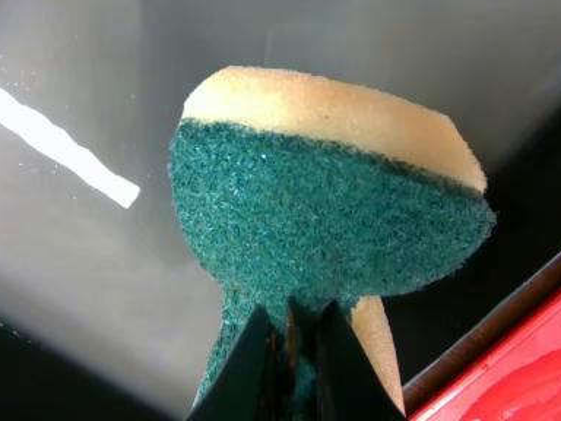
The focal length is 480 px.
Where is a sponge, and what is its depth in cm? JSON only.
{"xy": [326, 177], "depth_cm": 7.7}
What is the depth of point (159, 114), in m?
0.154
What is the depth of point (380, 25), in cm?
13.9
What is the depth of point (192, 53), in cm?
14.6
